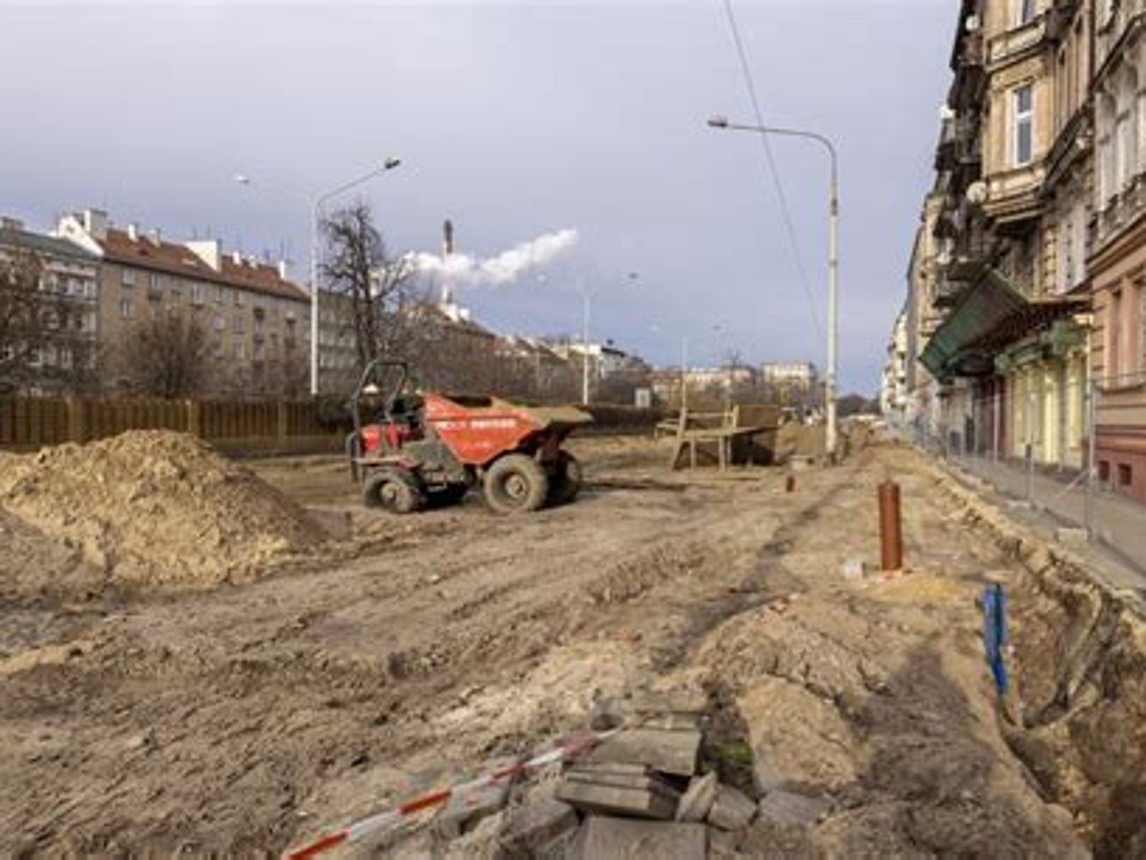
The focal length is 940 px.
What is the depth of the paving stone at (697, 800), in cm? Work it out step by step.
Opposite edges: (712, 771), (686, 822)
Physical size ~ 23.1 cm
Size in the image = sqrt((712 - 686)**2 + (822 - 771)**2) = 57 px
Distance from the camera = focal length * physical size / size in the image = 940 * 23.1 / 57 = 380.9 cm
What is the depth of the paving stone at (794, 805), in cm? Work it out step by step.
Opposite edges: (758, 801), (828, 815)
Physical size ~ 29.8 cm
Size in the image = sqrt((828 - 758)**2 + (815 - 801)**2) = 71 px
Distance from the camera = focal length * physical size / size in the image = 940 * 29.8 / 71 = 394.5 cm
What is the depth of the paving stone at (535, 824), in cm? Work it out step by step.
Opposite edges: (504, 855), (573, 807)
Physical size ~ 33.4 cm
Size in the image = sqrt((573 - 504)**2 + (855 - 807)**2) = 84 px
Distance from the camera = focal length * physical size / size in the image = 940 * 33.4 / 84 = 373.8 cm
